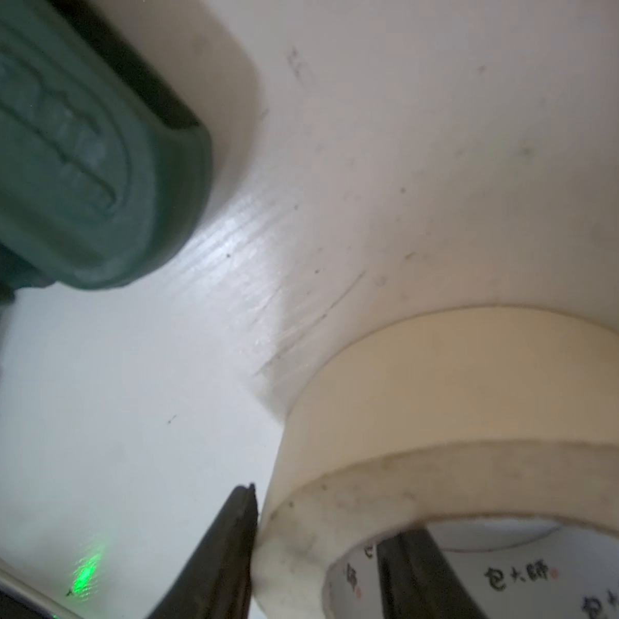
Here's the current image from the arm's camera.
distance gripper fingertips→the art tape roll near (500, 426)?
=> 2.4 inches
